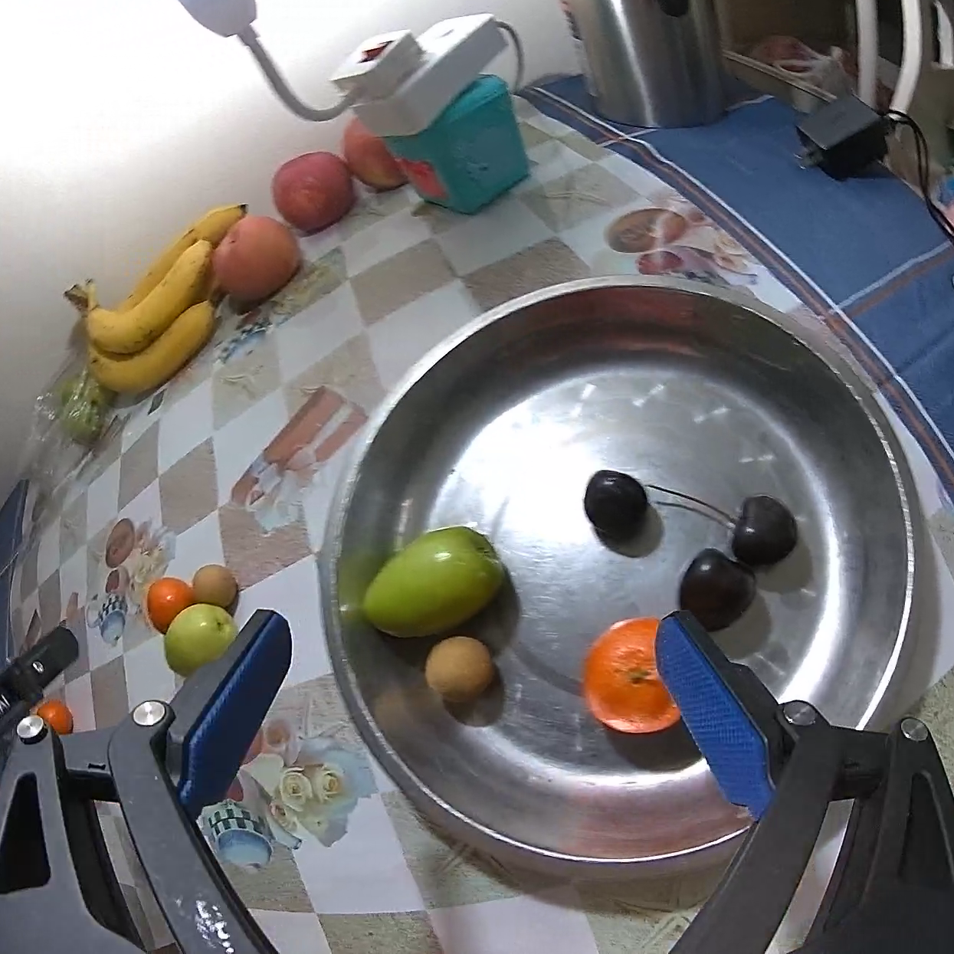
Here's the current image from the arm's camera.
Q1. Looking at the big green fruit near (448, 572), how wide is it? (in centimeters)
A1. 3.6 cm.

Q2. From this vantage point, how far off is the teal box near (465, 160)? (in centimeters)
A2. 25.5 cm.

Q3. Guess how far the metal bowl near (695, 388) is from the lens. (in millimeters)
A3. 192 mm.

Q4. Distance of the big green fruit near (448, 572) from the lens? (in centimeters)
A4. 16.8 cm.

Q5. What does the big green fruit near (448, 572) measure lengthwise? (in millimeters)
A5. 56 mm.

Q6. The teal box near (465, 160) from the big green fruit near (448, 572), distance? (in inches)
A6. 10.2 in.

